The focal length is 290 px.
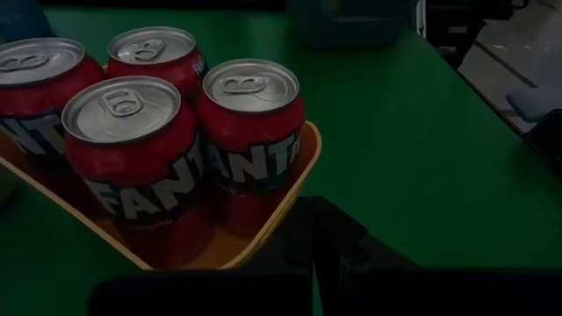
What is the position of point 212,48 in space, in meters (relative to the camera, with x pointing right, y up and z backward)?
(-0.114, 0.180, -0.453)

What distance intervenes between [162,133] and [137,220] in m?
0.055

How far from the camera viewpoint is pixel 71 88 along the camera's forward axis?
6.38 inches

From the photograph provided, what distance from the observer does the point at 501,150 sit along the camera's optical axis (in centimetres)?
33.2

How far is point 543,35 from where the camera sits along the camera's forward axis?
3.023 m

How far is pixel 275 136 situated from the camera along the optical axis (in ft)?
0.503

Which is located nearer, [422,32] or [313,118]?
[313,118]

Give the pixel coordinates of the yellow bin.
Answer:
(273,223)

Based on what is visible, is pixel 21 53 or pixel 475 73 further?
pixel 475 73

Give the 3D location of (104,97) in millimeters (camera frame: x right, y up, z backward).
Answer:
(-91, 32, -143)

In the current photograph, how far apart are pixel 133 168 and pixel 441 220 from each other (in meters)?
0.255

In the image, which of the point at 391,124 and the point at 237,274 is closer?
the point at 237,274

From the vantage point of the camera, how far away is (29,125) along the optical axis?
0.522 feet

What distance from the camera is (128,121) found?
0.442 feet

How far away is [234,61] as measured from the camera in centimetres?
17.6

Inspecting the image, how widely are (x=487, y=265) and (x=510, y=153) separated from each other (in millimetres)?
169

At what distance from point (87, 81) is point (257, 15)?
1.530 feet

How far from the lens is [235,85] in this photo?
162mm
